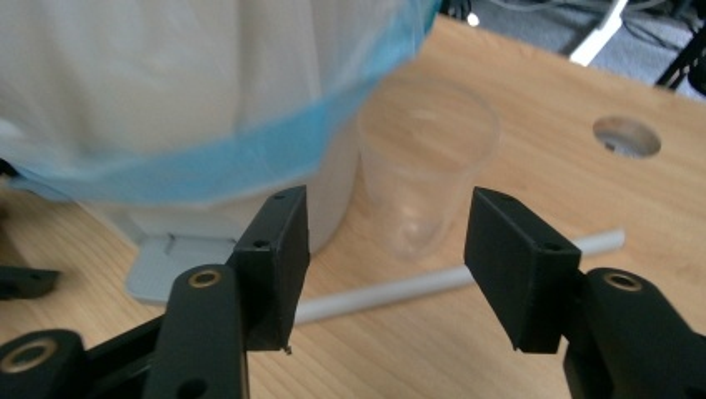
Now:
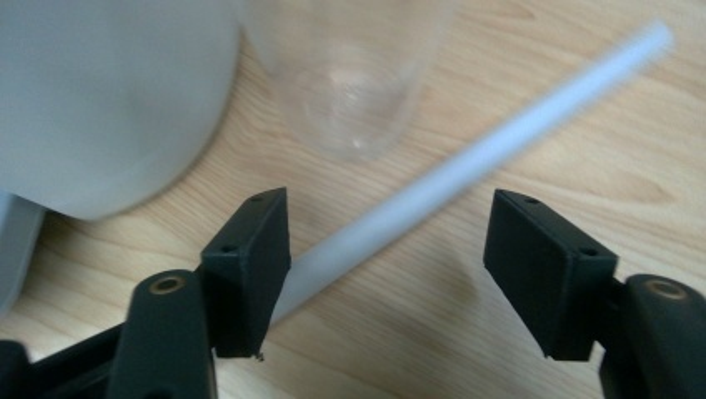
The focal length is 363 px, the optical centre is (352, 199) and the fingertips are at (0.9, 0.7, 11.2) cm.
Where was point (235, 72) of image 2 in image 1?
[349, 201]
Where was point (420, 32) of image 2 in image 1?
[455, 190]
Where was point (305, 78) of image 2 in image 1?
[386, 209]
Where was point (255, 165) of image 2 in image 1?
[352, 253]
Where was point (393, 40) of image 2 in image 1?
[439, 194]
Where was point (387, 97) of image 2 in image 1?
[430, 227]
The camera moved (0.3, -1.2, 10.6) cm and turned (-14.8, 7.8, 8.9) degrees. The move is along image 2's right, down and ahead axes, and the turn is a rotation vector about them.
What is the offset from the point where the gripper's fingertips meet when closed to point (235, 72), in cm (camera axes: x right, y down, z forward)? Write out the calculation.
Match in image 1: (349, 201)
Lens distortion: small
Without the rotation = (349, 201) rotated by (14.8, -7.8, -8.9) degrees = (291, 109)
Disparity in x = 291 − 235 = 56 px
Pixels from centre = 291 − 352 = -61 px
Depth = (focal length × move right − pixels from centre × move ahead) ÷ disparity = (363 × 0.3 − (-61) × 10.6) ÷ 56 = (108.9 − (-646.6)) ÷ 56 = 755.5 ÷ 56 = 13.5 cm
Right of the camera = (x − centre x) × depth ÷ focal length = (235 − 352) × 13.5 ÷ 363 = -4.4 cm
Down from the camera = (y − centre y) × depth ÷ focal length = (72 − 199) × 13.5 ÷ 363 = -4.7 cm
From the fingertips = (right, down, depth) − fingertips = (-4.4, -4.7, 13.5) − (0.9, 0.7, 11.2) = (-5.3, -5.4, 2.3) cm
Would closing now pinch that exact spot? no
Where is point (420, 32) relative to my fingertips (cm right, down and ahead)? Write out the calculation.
Match in image 1: (455, 190)
Lens distortion: small
Without the rotation = (455, 190) rotated by (14.8, -7.8, -8.9) degrees = (397, 83)
Disparity in y = 83 − 32 = 51 px
Pixels from centre = 83 − 199 = -116 px
Depth = (focal length × move down − pixels from centre × move ahead) ÷ disparity = (363 × (-1.2) − (-116) × 10.6) ÷ 51 = (-435.6 − (-1229.6)) ÷ 51 = 794 ÷ 51 = 15.6 cm
Right of the camera = (x − centre x) × depth ÷ focal length = (420 − 352) × 15.6 ÷ 363 = 2.9 cm
Down from the camera = (y − centre y) × depth ÷ focal length = (32 − 199) × 15.6 ÷ 363 = -7.2 cm
From the fingertips = (right, down, depth) − fingertips = (2.9, -7.2, 15.6) − (0.9, 0.7, 11.2) = (2.0, -7.9, 4.4) cm
Would closing now pinch that exact spot? no
